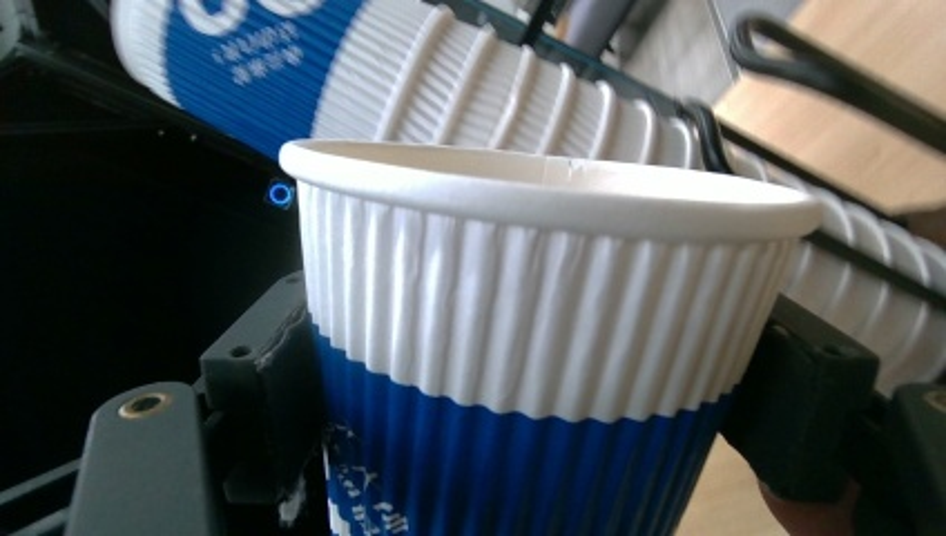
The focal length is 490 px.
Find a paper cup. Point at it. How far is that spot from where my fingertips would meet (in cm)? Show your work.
Where the fingertips would meet: at (510, 295), depth ≈ 11.2 cm
Paper cup: at (536, 369), depth ≈ 5.6 cm
Forward = object depth - fingertip depth = 5.6 - 11.2 = -5.6 cm
Right of the fingertips ≈ -0.1 cm
Down from the fingertips ≈ 0.5 cm
Straight-line distance = √(forward² + right² + down²) = √((-5.6)² + (-0.1)² + 0.5²) = 5.6 cm
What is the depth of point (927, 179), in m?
0.217
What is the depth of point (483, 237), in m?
0.051
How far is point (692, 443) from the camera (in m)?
0.066
